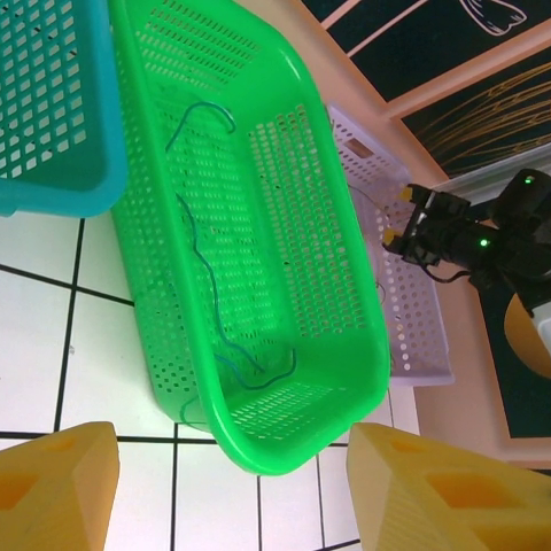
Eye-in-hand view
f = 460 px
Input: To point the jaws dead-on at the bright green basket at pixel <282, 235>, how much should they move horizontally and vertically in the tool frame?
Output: 0.058 metres to the right, 0.108 metres down
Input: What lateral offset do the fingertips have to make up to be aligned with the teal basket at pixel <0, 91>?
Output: 0.147 metres to the left
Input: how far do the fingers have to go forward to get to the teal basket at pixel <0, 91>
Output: ~0.242 metres
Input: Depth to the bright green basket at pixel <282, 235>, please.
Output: ~0.498 metres
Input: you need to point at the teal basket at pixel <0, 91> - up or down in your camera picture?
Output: up
